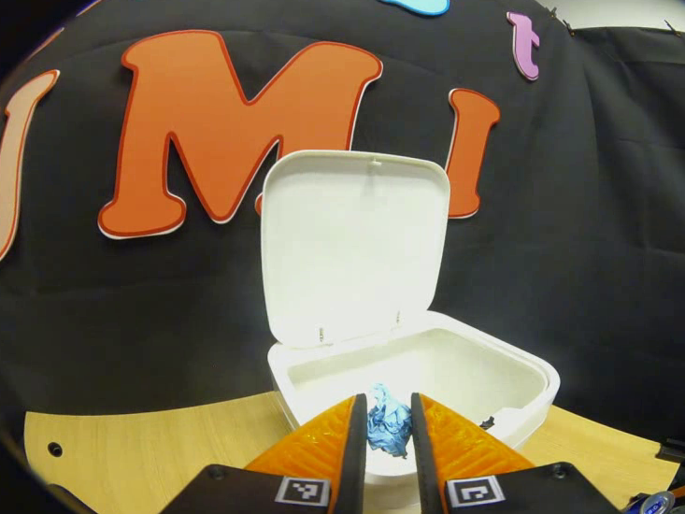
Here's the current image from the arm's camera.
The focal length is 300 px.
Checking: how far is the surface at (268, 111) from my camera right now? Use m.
0.357 metres, roughly.
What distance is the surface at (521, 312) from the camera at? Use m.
Around 0.681 metres.
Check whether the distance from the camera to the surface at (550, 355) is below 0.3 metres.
nope
